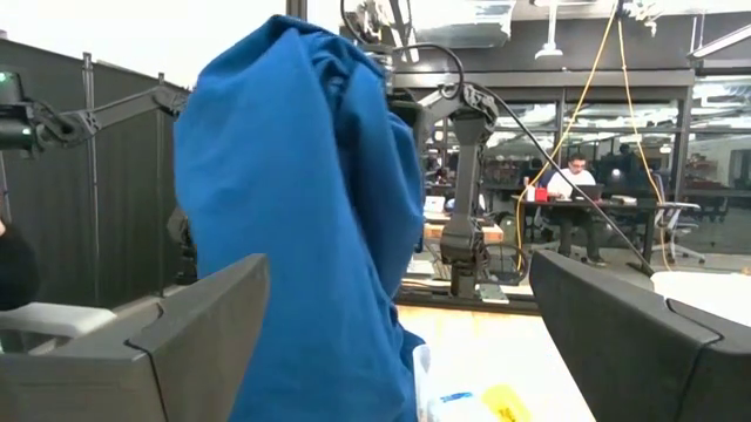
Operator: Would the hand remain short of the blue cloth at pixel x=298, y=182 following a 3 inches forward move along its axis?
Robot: No.
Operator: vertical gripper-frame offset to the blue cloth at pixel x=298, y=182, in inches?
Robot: Up 0.4 inches.
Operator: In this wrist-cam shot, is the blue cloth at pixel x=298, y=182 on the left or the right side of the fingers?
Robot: Left.
